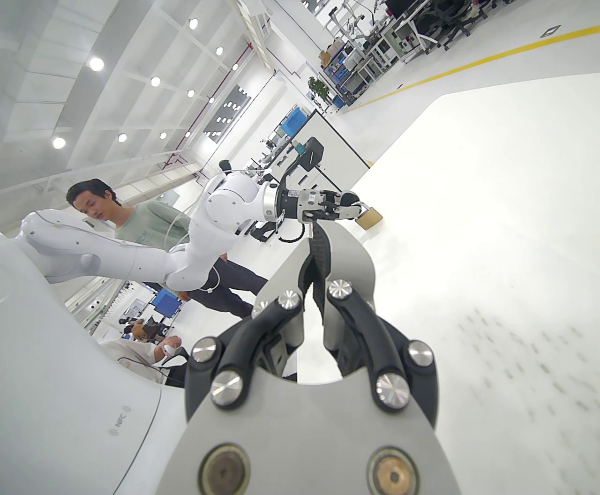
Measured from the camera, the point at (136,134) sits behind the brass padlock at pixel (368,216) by 3.83 m.
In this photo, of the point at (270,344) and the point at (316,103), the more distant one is the point at (316,103).
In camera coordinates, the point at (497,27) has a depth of 2.19 m.
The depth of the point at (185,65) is 4.11 m.
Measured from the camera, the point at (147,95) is 3.83 m away.
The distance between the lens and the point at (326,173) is 2.24 m.
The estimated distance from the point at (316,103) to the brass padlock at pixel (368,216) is 6.11 m.
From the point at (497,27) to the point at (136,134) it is 5.87 m.
